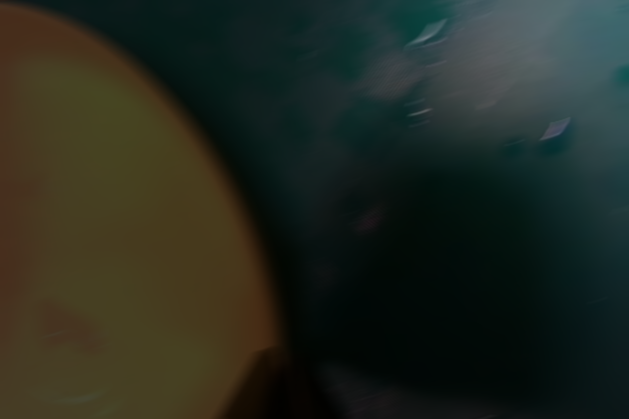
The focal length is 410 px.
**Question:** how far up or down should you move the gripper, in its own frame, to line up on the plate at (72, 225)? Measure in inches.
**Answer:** up by 0.8

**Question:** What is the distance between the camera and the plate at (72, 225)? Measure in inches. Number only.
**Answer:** 4.9

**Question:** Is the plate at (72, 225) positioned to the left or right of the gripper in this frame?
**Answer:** left

